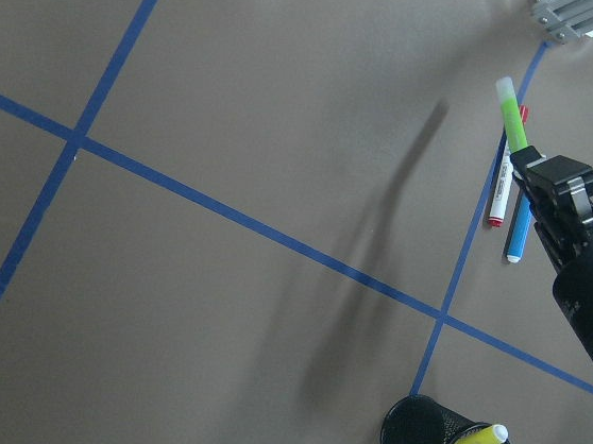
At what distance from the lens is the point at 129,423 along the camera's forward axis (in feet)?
1.369

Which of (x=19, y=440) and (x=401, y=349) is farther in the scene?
(x=401, y=349)

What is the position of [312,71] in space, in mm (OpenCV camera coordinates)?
(16, -147, 486)

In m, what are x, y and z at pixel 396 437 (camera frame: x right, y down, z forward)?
(0.102, 0.220, 0.497)

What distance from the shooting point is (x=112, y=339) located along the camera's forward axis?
1.356ft

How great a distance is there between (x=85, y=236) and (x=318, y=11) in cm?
30.4

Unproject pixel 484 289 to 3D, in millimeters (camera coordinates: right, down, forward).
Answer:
(216, 78, 562)

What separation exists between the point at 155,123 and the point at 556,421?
22.96 inches

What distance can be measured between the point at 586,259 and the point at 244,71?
0.321 m

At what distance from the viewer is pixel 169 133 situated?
1.422 feet

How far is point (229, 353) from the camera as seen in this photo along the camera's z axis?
450mm

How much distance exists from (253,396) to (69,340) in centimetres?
16.9

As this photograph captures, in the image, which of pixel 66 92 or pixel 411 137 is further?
pixel 411 137

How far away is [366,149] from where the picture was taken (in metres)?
0.507

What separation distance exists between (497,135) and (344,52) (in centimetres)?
21.1

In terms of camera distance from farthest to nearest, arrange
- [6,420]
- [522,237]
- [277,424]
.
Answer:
[522,237] > [277,424] > [6,420]

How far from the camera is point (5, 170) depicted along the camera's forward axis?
1.268ft

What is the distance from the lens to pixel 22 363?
0.389 m

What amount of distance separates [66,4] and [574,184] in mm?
411

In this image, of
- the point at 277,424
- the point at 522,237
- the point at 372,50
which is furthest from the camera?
the point at 522,237

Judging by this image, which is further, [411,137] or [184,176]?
[411,137]

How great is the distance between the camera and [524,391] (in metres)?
0.584

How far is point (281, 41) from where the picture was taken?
47.4 cm
